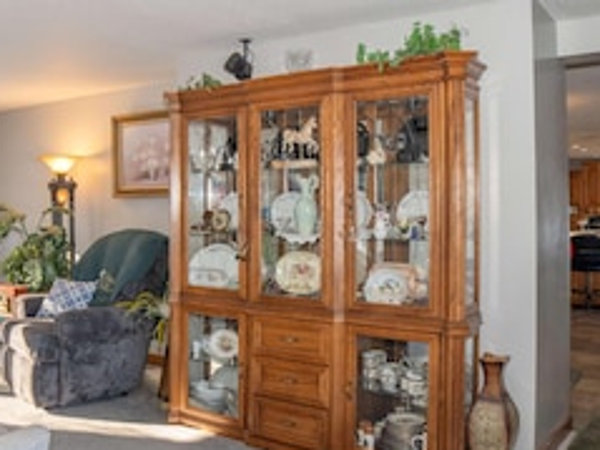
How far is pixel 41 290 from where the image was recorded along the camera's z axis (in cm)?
589

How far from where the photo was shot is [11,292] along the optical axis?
5770mm

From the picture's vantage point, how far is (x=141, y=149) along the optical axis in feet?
19.1

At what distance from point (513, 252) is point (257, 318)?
1.35 m

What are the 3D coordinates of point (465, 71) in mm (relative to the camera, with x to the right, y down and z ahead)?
(737, -716, 3434)

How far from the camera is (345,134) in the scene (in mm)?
3632

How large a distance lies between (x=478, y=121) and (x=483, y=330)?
107cm

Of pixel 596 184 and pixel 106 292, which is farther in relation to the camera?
pixel 596 184

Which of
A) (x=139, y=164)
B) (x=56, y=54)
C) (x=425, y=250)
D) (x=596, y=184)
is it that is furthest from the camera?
(x=596, y=184)

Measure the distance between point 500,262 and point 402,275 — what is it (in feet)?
1.76

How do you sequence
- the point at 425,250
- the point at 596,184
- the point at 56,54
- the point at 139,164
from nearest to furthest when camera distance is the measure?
the point at 425,250, the point at 56,54, the point at 139,164, the point at 596,184

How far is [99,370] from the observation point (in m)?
4.64

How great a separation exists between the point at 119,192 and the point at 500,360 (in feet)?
12.0

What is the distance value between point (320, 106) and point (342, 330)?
3.76 ft

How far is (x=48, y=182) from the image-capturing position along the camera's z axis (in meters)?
6.51

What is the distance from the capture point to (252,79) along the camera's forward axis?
4029 mm

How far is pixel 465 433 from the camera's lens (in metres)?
3.51

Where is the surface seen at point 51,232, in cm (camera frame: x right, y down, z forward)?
(-228, 7, 614)

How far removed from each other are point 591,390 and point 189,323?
3.15 meters

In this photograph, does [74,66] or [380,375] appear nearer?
[380,375]

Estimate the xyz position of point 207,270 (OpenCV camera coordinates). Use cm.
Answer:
(-57, 26, 411)

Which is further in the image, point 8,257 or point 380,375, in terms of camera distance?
point 8,257

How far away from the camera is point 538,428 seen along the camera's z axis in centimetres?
382
